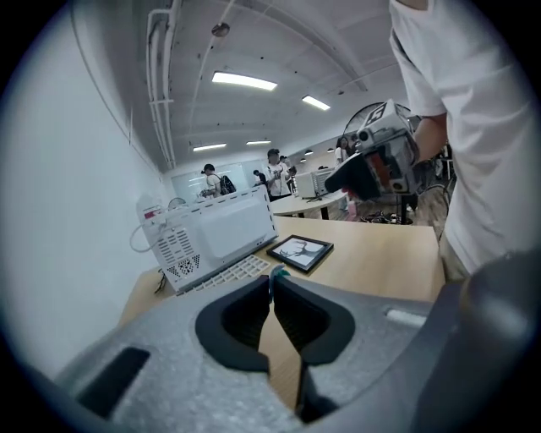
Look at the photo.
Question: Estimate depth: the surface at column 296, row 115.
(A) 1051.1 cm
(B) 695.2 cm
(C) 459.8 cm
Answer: C

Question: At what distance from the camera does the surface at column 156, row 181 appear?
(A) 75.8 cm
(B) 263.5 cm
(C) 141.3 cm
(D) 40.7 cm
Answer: B

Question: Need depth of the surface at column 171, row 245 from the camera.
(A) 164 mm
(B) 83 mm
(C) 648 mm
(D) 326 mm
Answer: D

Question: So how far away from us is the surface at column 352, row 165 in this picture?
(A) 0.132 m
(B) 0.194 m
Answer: B

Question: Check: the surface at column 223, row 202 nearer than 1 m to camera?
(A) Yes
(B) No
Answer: A

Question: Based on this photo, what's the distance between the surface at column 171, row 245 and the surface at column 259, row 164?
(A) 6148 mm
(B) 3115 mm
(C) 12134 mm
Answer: A

